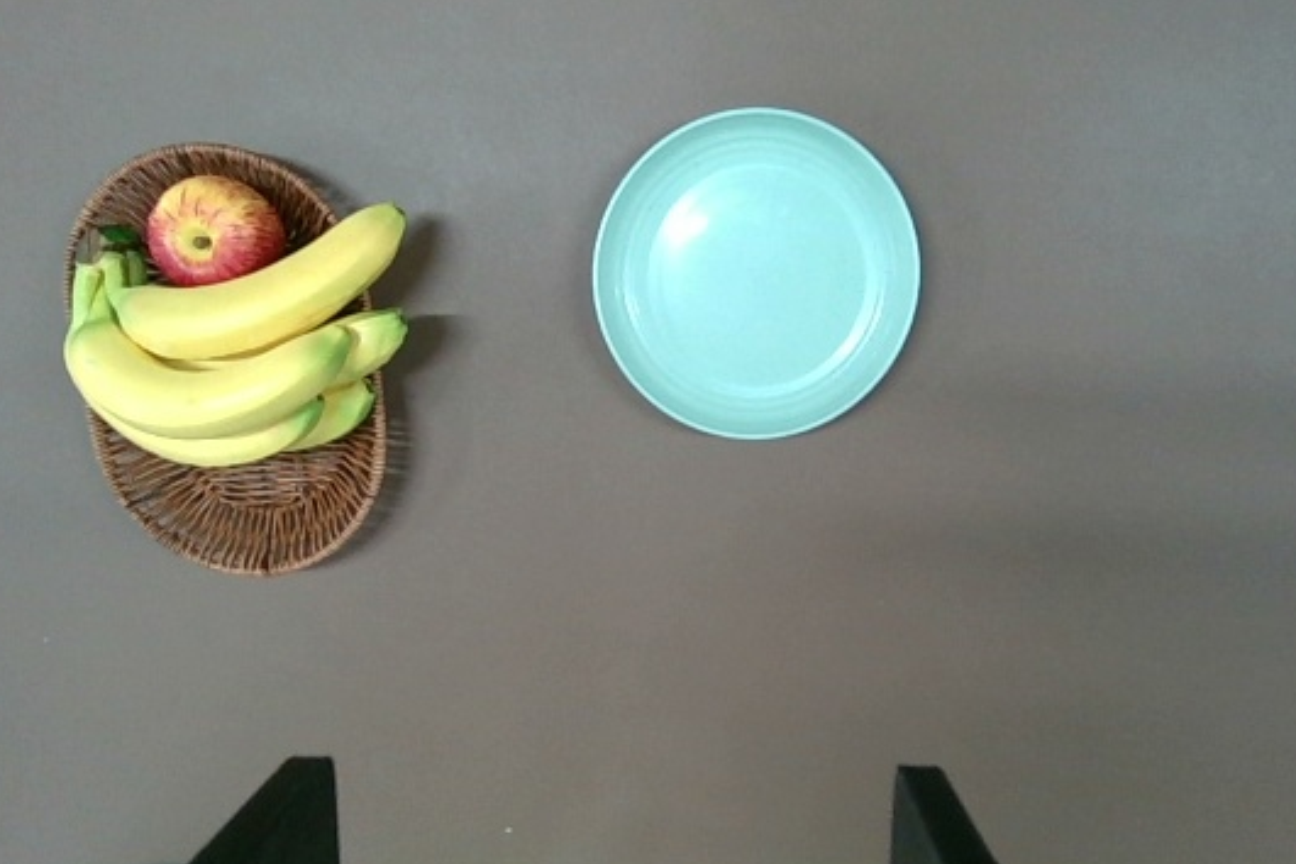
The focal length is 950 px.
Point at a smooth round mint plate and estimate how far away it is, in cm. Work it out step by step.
Location: (757, 242)
Endpoints: (756, 108), (756, 438)
Span in the image = 438 − 108 = 330 px
Real span ≈ 19.9 cm
Depth = focal length × real span ÷ span in the image = 950 × 19.9 ÷ 330 = 57.3 cm
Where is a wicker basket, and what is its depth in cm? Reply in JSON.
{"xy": [264, 518], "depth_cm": 65.2}
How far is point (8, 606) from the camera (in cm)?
69.7
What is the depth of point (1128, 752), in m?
0.650
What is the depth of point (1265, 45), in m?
0.546
